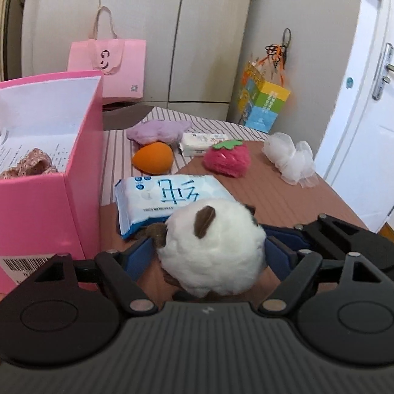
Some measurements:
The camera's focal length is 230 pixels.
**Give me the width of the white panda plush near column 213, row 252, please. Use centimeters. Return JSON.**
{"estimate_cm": 6.8}

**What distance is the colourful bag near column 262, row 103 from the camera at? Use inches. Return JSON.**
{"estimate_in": 29.3}

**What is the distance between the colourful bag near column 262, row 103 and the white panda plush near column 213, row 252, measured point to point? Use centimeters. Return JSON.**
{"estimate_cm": 73.0}

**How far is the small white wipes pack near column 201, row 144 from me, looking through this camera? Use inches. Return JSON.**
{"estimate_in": 13.1}

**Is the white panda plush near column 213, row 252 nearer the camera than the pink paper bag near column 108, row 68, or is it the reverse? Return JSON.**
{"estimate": "white panda plush"}

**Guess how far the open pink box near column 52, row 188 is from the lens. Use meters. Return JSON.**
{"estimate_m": 0.082}

